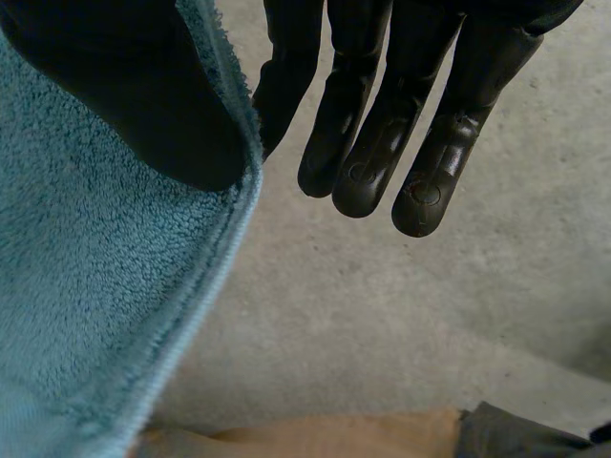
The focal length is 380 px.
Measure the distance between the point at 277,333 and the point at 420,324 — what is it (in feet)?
1.053

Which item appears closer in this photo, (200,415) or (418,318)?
(418,318)

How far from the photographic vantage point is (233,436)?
0.527 metres

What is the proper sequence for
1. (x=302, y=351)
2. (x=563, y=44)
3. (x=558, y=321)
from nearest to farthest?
(x=563, y=44) < (x=558, y=321) < (x=302, y=351)

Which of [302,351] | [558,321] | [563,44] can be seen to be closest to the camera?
[563,44]

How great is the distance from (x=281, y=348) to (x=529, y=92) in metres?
0.718

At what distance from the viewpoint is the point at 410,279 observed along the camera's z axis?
2.506 feet

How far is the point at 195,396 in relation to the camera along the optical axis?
100.2 centimetres

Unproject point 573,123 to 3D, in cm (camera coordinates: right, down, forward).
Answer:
(44.8, -16.9, 61.5)

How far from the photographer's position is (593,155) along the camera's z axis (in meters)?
0.626

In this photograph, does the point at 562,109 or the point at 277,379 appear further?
the point at 277,379

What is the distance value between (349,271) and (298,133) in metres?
0.299

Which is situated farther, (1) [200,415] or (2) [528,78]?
(1) [200,415]

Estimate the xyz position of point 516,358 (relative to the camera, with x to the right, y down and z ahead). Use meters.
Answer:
(0.448, 0.278, 0.781)

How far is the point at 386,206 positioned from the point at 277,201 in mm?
215

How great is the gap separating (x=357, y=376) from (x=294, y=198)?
0.446 m

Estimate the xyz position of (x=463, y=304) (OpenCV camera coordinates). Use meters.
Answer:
(0.328, 0.161, 0.762)

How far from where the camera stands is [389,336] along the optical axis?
82.0 cm

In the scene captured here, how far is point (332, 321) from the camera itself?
834 mm

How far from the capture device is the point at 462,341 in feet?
2.595

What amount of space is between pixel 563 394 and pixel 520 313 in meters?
0.221

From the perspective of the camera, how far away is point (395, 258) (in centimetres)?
75.4

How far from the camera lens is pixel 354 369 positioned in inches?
34.17
